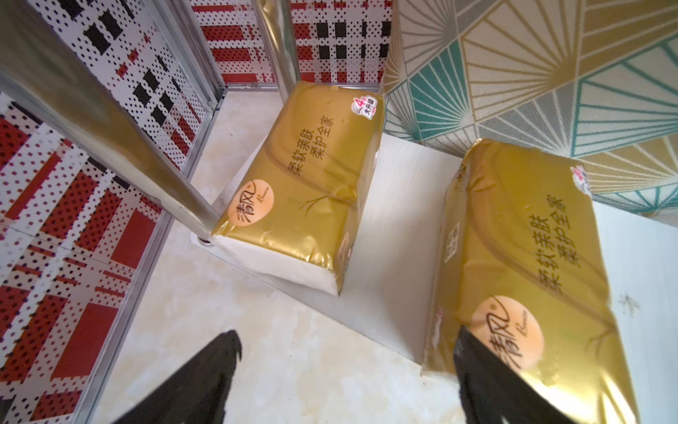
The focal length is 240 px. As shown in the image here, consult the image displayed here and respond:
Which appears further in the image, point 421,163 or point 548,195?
point 421,163

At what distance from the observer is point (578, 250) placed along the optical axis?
13.0 centimetres

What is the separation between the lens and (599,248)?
5.30 inches

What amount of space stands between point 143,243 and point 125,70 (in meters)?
0.215

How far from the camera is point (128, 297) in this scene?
0.315 metres

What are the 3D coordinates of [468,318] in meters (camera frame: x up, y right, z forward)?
(-0.053, 0.066, 0.124)

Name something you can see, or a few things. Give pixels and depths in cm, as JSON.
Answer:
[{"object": "pillow", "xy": [532, 74], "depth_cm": 16.7}, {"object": "gold tissue boxes", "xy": [305, 183], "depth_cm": 15.8}]

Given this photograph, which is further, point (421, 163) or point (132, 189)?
point (132, 189)

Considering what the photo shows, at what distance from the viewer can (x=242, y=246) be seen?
14.7cm

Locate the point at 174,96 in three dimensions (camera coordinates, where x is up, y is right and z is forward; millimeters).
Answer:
(173, -275, 390)

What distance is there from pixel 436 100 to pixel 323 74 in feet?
0.978

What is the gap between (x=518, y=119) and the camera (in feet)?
0.646

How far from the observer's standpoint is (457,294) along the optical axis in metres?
0.138

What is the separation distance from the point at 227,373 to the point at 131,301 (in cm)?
32.5

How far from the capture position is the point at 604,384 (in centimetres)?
10.3

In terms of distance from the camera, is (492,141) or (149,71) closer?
(492,141)

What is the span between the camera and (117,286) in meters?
0.300

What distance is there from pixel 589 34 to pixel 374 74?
0.360m
